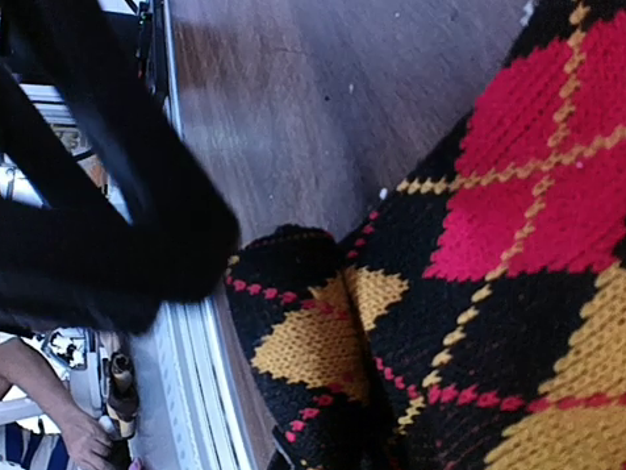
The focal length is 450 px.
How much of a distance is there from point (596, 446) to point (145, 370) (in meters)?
0.400

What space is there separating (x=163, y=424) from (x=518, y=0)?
0.338 metres

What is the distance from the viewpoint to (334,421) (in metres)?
0.075

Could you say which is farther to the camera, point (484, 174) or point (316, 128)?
point (316, 128)

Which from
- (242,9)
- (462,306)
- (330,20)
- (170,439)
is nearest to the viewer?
(462,306)

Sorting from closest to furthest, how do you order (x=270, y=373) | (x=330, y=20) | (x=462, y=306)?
(x=462, y=306)
(x=270, y=373)
(x=330, y=20)

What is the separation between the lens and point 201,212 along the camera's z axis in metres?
0.062

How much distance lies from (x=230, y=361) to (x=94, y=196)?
0.331 ft

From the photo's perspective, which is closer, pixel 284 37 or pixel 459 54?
pixel 459 54

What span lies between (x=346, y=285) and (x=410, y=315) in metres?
0.020

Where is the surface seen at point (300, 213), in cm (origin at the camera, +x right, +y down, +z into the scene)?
(-0.3, -0.6, 12.3)

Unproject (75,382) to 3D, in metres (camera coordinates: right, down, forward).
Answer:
(-0.512, 0.324, 0.839)

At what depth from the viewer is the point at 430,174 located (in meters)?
0.072

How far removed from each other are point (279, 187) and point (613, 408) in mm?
111

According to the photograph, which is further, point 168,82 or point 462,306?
point 168,82

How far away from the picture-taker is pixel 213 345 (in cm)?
19.3

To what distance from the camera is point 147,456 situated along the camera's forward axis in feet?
1.333

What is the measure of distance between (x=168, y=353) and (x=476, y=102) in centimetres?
25.9

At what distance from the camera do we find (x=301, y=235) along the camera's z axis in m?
0.088

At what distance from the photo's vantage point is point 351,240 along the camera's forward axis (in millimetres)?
91

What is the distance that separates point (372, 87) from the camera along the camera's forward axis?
94 millimetres

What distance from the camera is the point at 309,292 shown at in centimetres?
8.3

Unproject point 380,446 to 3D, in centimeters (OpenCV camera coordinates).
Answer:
(1.3, 4.0, 7.8)
